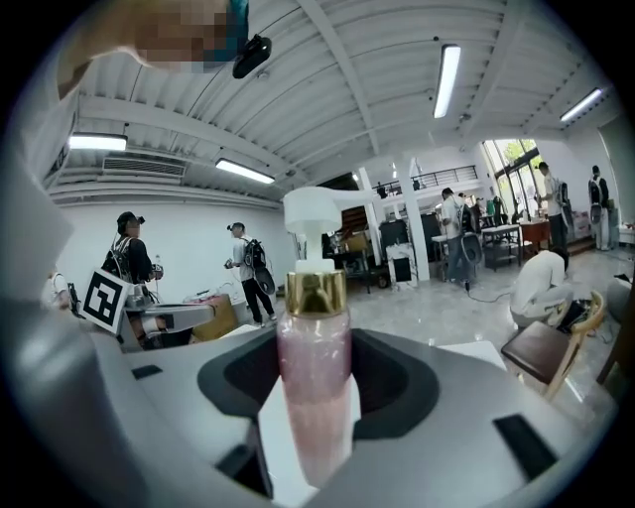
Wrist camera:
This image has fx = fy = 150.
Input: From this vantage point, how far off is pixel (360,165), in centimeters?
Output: 291.3 centimeters.
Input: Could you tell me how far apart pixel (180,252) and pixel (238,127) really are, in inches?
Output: 90.8 inches.
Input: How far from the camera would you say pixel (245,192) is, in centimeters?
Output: 347.2 centimeters.
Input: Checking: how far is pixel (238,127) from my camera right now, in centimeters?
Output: 151.7 centimeters.
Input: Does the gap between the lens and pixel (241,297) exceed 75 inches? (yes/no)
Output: Yes.
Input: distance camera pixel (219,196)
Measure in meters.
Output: 2.558 meters.
